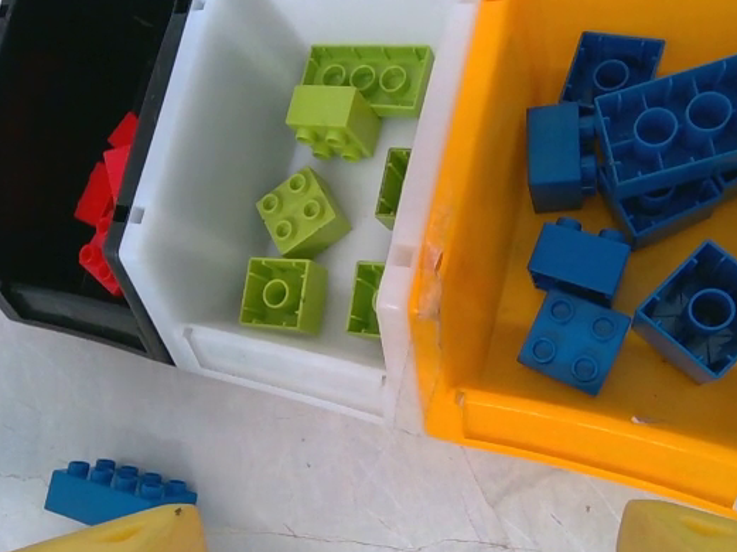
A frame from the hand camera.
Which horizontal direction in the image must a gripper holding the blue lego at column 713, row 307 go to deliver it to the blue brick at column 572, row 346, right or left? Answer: Left.
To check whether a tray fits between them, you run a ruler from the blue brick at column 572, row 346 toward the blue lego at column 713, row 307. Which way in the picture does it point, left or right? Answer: Right.
